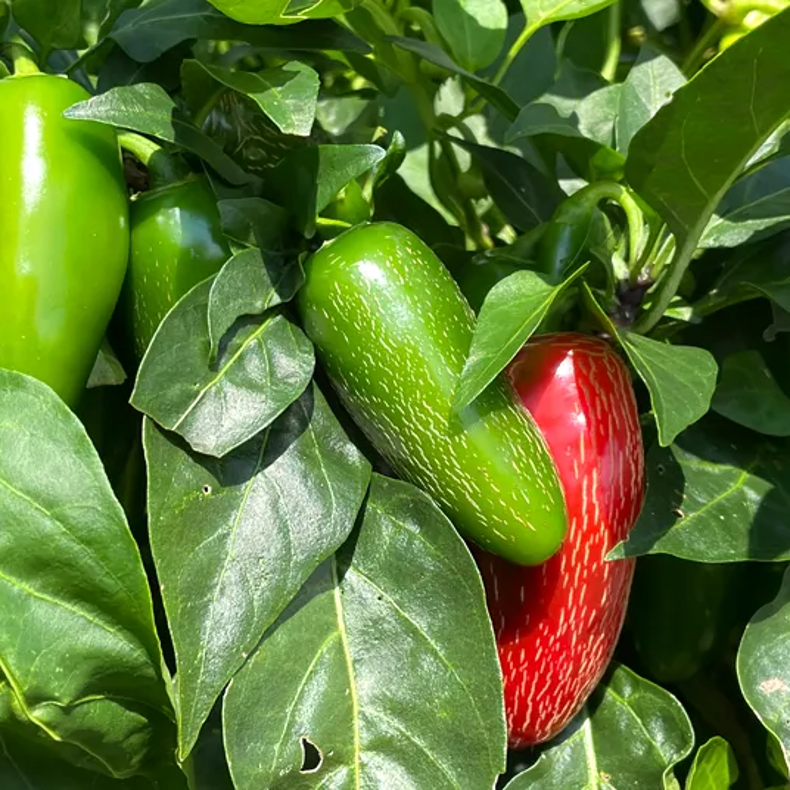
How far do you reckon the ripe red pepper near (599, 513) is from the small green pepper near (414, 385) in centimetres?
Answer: Approximately 5.3 centimeters
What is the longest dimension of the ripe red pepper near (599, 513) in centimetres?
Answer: Approximately 8.6 centimeters
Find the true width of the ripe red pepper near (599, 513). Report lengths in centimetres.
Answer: Approximately 3.0 centimeters
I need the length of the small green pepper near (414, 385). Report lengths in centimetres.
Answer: Approximately 7.5 centimeters
